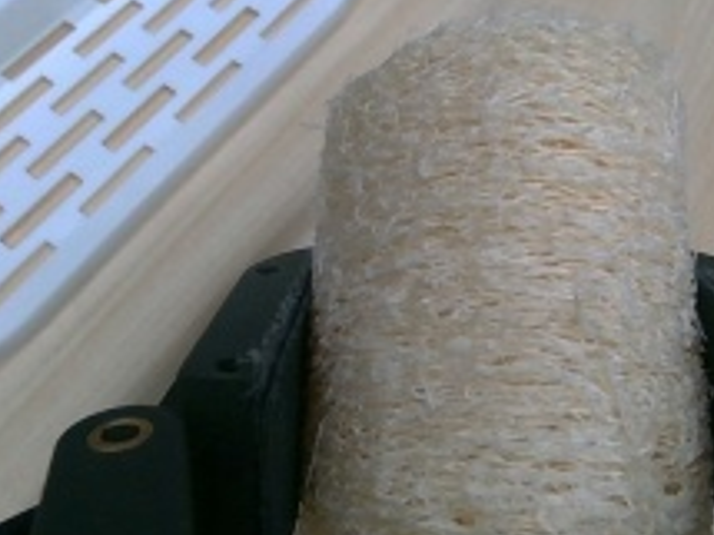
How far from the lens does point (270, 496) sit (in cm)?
7.0

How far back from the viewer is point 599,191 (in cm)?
6.4

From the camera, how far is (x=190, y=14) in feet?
0.648

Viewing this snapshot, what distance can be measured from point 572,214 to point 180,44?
0.509 feet

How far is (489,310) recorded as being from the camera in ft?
0.200

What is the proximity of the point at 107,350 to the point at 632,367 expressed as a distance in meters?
0.127

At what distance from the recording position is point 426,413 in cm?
6.0

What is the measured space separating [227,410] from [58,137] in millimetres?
139

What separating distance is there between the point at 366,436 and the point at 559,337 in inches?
0.74

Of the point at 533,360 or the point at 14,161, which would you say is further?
the point at 14,161

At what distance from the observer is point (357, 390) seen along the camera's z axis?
0.065 metres

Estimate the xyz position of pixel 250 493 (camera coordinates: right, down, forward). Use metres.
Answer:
(-0.010, 0.021, 0.069)

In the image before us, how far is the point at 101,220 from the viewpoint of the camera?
17.0 cm

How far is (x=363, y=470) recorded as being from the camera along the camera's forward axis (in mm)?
62

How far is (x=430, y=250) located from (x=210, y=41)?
148 mm

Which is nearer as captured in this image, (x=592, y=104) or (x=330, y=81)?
(x=592, y=104)

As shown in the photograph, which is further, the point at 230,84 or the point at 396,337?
the point at 230,84

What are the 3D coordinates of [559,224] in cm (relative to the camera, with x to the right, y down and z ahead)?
(1.8, -0.4, 6.3)

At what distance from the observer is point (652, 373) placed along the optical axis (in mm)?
61

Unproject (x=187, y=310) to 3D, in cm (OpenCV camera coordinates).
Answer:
(-3.7, 0.9, 16.4)

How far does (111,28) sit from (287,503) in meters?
0.161
